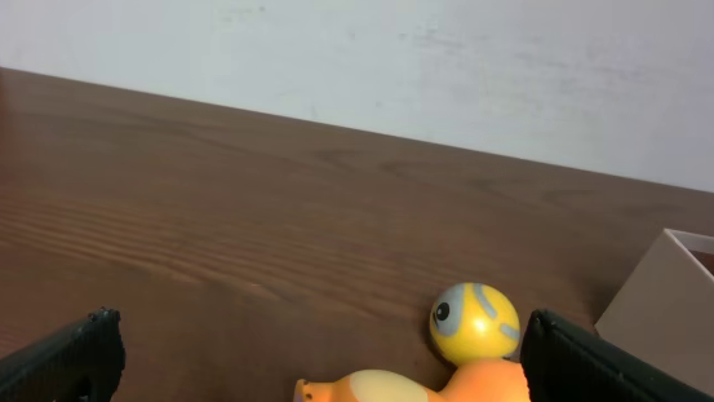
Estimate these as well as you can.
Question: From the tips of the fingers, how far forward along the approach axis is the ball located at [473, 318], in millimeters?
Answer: Roughly 130mm.

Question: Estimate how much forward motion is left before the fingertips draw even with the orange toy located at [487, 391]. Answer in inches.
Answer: Something like 2.9in.

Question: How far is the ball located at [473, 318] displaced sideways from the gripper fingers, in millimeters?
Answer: That's 99mm to the right.

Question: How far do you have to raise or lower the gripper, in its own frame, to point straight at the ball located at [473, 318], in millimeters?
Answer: The gripper should go 120mm down.

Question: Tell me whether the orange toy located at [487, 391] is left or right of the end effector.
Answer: That's right.

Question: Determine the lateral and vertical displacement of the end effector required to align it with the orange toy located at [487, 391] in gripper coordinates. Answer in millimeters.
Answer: It's 88mm to the right and 116mm down.

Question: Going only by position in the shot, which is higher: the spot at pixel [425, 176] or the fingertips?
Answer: The spot at pixel [425, 176] is higher in the shot.

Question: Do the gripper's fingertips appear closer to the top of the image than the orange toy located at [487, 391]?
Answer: Yes.

